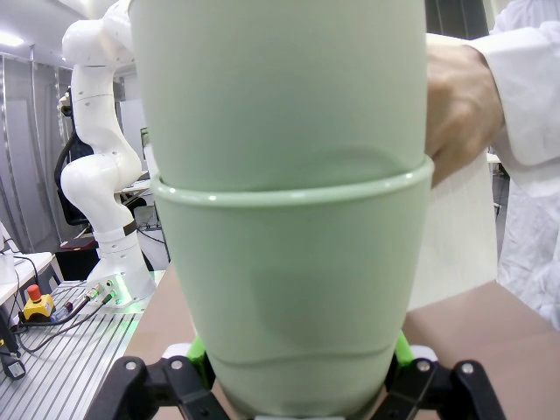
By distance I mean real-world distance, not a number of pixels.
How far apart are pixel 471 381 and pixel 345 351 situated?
0.044 m

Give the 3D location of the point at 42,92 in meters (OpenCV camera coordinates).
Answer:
(-3.222, -1.747, 3.116)

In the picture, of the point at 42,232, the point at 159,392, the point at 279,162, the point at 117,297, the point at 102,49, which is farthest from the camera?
the point at 42,232

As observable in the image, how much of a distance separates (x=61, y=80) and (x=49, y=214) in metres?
1.983

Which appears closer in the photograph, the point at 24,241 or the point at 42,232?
the point at 24,241

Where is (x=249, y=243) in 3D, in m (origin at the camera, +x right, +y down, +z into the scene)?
(-0.006, 0.005, 0.064)

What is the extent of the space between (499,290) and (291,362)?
50.3 centimetres

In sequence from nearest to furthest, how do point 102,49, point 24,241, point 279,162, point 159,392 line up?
point 279,162
point 159,392
point 102,49
point 24,241

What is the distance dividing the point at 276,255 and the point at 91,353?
716 millimetres

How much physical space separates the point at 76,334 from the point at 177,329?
407 millimetres

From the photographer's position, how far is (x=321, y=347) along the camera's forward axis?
0.076 metres

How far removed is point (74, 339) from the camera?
60.7 cm

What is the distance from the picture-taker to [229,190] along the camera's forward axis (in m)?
0.062

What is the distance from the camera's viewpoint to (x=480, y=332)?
13.64 inches

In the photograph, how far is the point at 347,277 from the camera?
67mm

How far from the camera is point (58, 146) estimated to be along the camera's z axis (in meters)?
3.651

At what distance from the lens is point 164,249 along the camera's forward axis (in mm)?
2475

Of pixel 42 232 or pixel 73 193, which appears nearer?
pixel 73 193

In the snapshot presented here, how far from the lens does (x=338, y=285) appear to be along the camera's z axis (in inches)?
2.67

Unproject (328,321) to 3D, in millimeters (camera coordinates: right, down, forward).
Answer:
(11, 24, 72)

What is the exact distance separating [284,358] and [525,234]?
2.238 ft

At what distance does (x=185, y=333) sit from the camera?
0.431m

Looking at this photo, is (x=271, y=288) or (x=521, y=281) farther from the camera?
(x=521, y=281)
